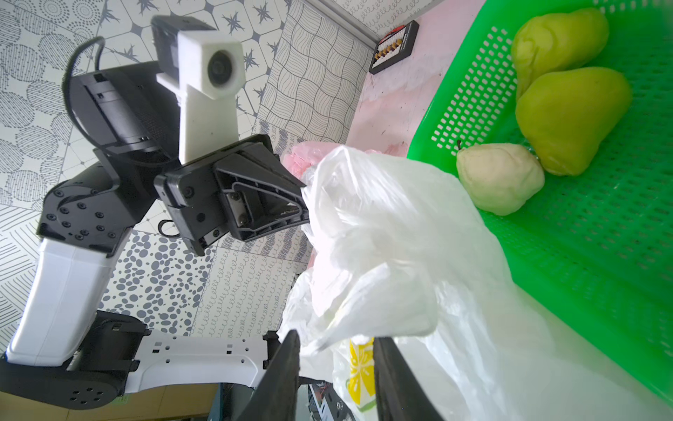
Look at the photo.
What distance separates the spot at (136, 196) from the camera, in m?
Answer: 0.221 m
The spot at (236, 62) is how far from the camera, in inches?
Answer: 6.2 in
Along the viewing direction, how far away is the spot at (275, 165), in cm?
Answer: 17.9 cm
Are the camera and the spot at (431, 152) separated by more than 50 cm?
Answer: No
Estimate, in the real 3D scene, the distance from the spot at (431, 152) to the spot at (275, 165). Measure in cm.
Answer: 21.6 cm
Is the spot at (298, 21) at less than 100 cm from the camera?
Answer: Yes
